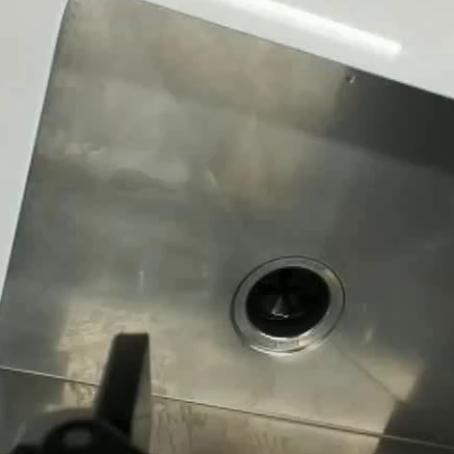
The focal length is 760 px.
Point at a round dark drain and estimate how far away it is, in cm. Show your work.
Position in the image: (289, 294)
Endpoints: (233, 305), (342, 305)
Apparent size = 342 - 233 = 109 px
Physical size ~ 11.4 cm
Depth = focal length * physical size / apparent size = 760 * 11.4 / 109 = 79.5 cm
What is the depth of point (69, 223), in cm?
70.5
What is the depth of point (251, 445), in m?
0.837
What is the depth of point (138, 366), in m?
0.142
